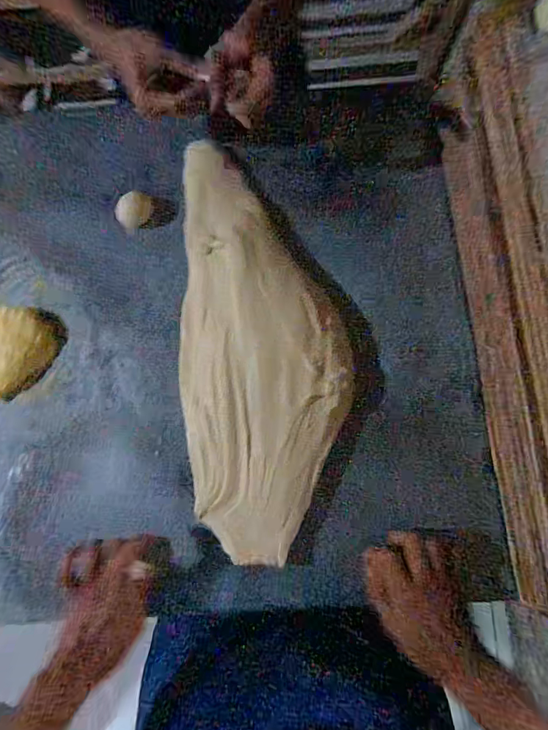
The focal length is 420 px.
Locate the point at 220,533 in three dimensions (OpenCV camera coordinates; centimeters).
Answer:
(-5.8, 18.3, 45.0)

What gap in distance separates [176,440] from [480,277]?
1.283ft

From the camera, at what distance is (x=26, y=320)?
1.628ft

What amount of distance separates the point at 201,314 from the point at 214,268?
55 millimetres

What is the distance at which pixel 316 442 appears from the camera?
45.9 cm

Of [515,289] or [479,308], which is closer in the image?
[515,289]

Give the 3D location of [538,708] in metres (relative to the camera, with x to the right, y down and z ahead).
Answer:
(0.222, 0.290, 0.359)

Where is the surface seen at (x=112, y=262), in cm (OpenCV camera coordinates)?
(-20.5, -13.0, 53.1)

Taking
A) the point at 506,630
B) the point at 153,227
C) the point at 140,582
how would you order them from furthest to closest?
the point at 153,227, the point at 140,582, the point at 506,630

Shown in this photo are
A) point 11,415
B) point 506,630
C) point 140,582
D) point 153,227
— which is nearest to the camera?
point 506,630

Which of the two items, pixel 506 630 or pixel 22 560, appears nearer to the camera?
pixel 506 630

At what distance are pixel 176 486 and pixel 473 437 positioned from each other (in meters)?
0.336

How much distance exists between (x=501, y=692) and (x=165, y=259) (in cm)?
56.4

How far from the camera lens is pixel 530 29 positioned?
0.442m

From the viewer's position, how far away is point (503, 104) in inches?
17.83

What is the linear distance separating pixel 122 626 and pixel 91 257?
16.80 inches

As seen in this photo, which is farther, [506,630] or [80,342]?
[80,342]

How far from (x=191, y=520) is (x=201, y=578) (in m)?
0.061

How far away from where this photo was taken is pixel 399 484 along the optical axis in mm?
482

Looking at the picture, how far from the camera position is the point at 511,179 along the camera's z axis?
1.441 ft

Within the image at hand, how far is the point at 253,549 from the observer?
439mm

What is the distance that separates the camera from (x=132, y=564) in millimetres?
445

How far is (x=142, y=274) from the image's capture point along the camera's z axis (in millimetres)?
527
